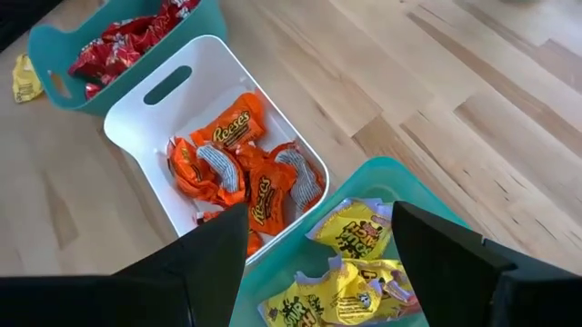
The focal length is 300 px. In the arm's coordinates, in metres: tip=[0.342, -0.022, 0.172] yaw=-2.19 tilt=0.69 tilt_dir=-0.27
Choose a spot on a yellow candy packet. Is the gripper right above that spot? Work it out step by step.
Yellow candy packet: pixel (355, 228)
Spot straight below the gripper: (356, 233)
Error right in the picture ≈ -0.002 m
Error up in the picture ≈ 0.004 m
Picture right, in the arm's axes = (cos(yaw), sin(yaw)) = (cos(-2.19), sin(-2.19)) = (-0.580, -0.814)
Picture up, in the arm's axes = (-sin(yaw), cos(yaw)) = (0.814, -0.580)
Move = error right × picture right + error up × picture up = -0.002 × (-0.580, -0.814) + 0.004 × (0.814, -0.580) = (0.004, -0.001) m
Goal = tip + move = (0.342, -0.022) + (0.004, -0.001) = (0.346, -0.023) m
Length of the move = √(0.004² + (-0.001)²) = 0.004 m
Lined up (within 0.02 m)? 0.004 < 0.02, so yes
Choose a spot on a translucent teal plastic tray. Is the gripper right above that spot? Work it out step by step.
Translucent teal plastic tray: pixel (383, 180)
Spot straight below the gripper: (356, 233)
Error right in the picture ≈ 0.024 m
Error up in the picture ≈ 0.045 m
Picture right, in the arm's axes = (cos(yaw), sin(yaw)) = (cos(-2.19), sin(-2.19)) = (-0.580, -0.814)
Picture up, in the arm's axes = (-sin(yaw), cos(yaw)) = (0.814, -0.580)
Move = error right × picture right + error up × picture up = 0.024 × (-0.580, -0.814) + 0.045 × (0.814, -0.580) = (0.023, -0.046) m
Goal = tip + move = (0.342, -0.022) + (0.023, -0.046) = (0.365, -0.068) m
Length of the move = √(0.023² + (-0.046)²) = 0.051 m
Lined up (within 0.02 m)? 0.051 ≥ 0.02, so no
